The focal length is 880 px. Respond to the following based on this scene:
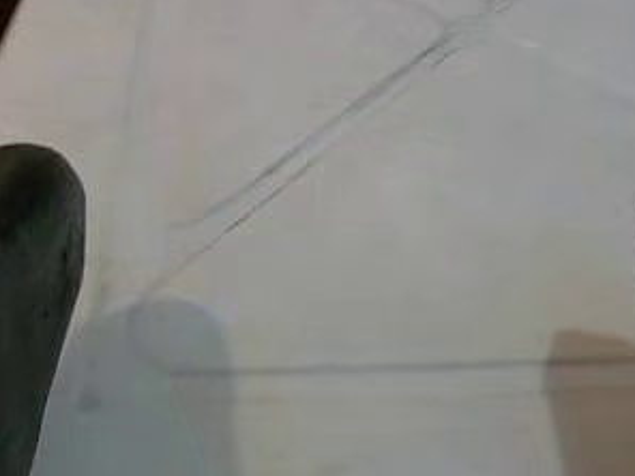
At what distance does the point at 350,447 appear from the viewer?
0.106m

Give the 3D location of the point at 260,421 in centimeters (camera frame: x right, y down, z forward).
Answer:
(-0.7, 2.2, 10.8)

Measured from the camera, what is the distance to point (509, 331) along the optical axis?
122 mm

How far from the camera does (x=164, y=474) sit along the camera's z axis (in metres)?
0.102

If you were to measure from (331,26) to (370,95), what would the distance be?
2.9 cm

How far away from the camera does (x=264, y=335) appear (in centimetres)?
11.9

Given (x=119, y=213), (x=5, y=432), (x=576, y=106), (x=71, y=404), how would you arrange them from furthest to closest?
(x=576, y=106) > (x=119, y=213) > (x=71, y=404) > (x=5, y=432)

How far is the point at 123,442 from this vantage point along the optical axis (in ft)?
0.343

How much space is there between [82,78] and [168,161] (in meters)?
0.033

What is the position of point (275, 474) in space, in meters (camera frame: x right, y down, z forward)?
(-0.005, 0.027, 0.103)

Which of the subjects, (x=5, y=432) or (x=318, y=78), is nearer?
(x=5, y=432)

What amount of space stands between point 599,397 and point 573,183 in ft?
0.151

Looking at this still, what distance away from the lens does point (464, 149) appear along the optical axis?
15.4 cm

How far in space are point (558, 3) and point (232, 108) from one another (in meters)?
0.089

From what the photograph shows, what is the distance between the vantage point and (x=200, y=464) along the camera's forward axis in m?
0.103

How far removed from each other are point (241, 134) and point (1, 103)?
0.045 metres

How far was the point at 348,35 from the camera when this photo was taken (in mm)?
184

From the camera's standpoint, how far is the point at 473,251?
13.4 centimetres

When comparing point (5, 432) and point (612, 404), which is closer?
point (5, 432)

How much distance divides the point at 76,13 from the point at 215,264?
0.086 m

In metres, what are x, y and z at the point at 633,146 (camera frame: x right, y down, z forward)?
(0.058, -0.017, 0.158)

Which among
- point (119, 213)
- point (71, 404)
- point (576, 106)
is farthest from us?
point (576, 106)

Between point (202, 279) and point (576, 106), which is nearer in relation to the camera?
point (202, 279)
